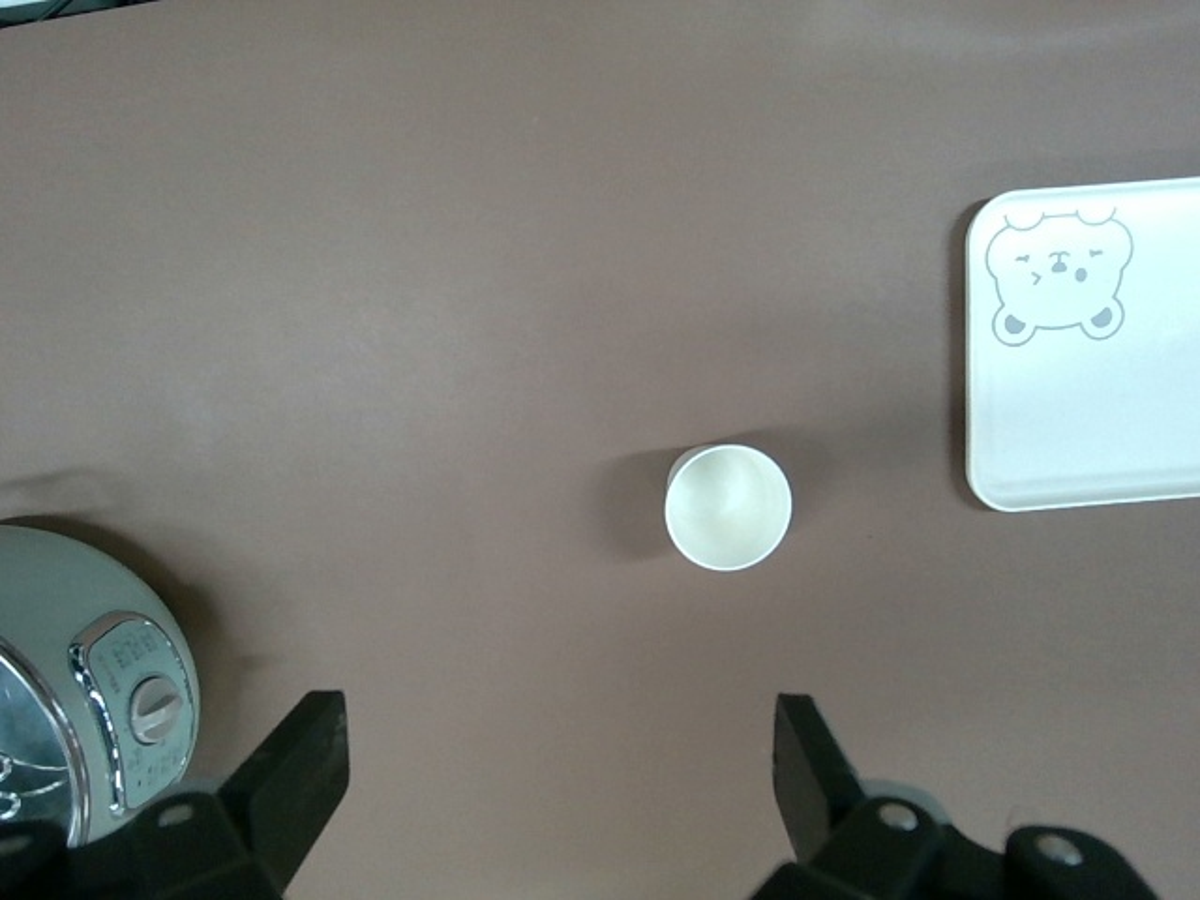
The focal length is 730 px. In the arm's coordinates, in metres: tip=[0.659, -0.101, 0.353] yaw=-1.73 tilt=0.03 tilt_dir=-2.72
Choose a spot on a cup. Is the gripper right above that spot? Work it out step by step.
Cup: at (726, 488)
Going straight down, the gripper lands at: (584, 489)
Gap right in the image ~ 0.102 m
Gap up in the image ~ -0.002 m
Image right, in the arm's axes = (cos(yaw), sin(yaw)) = (cos(-1.73), sin(-1.73)) = (-0.159, -0.987)
Image up, in the arm's axes = (-sin(yaw), cos(yaw)) = (0.987, -0.159)
Move = gap right * image right + gap up * image up = 0.102 * (-0.159, -0.987) + (-0.002) * (0.987, -0.159) = (-0.018, -0.100) m
Goal = tip + move = (0.659, -0.101) + (-0.018, -0.100) = (0.641, -0.201) m
Length of the move = sqrt((-0.018)**2 + (-0.100)**2) = 0.102 m
Lined up (within 0.02 m)? 0.102 >= 0.02, so no
